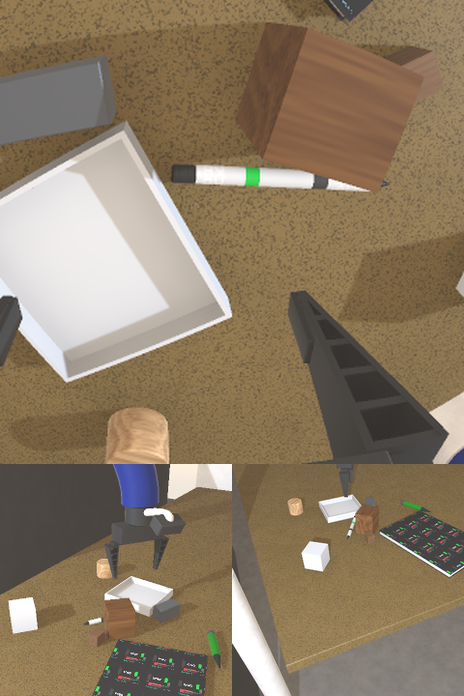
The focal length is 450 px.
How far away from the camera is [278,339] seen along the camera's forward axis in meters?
0.294

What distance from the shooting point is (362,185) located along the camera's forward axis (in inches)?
6.98

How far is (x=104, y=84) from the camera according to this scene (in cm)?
17.8

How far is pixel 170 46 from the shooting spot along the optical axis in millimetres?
199

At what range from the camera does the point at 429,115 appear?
23.6 cm

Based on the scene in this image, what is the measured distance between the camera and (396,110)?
164mm

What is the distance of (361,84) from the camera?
6.20 inches
